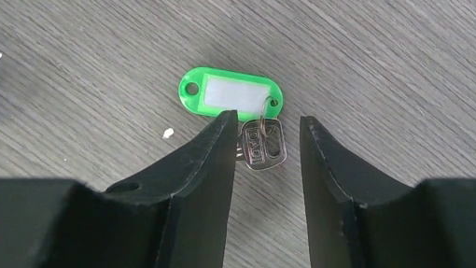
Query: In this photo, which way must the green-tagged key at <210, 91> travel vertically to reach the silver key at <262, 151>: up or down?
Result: Down.
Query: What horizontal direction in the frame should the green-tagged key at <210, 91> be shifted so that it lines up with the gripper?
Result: Right.
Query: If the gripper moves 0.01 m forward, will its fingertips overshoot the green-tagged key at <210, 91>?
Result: No.
